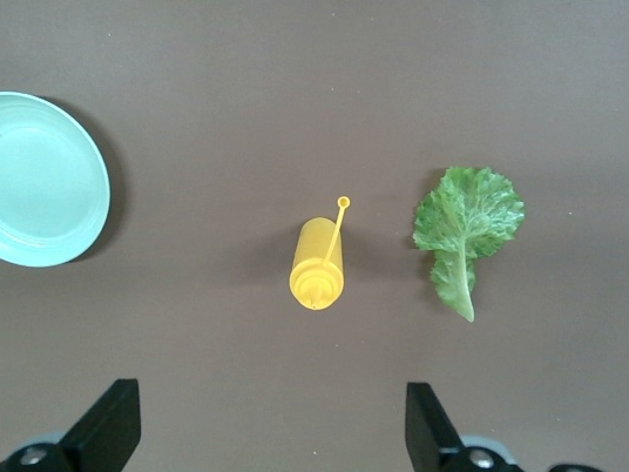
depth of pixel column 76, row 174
0.514 metres
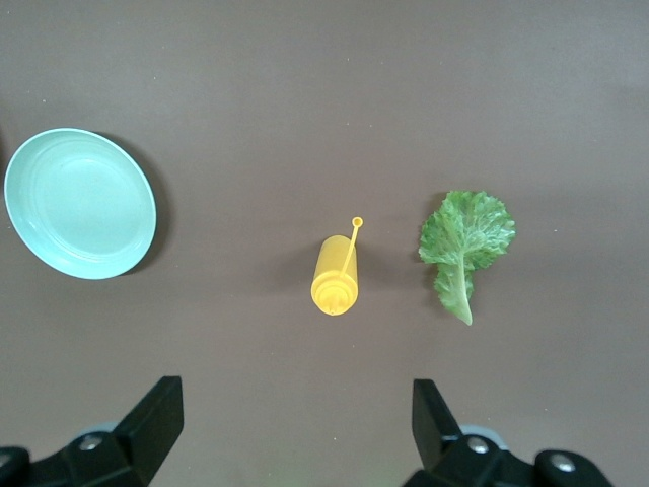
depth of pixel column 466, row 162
0.493 metres
